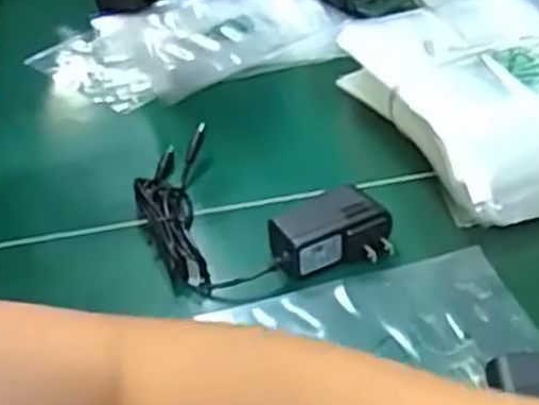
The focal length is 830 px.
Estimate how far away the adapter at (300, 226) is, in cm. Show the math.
Opposite edges: (136, 215), (391, 215)
Real size ≈ 17.3 cm
Size in pixels = 391 - 136 = 255 px
Depth = focal length · real size / size in pixels = 830 · 17.3 / 255 = 56.3 cm
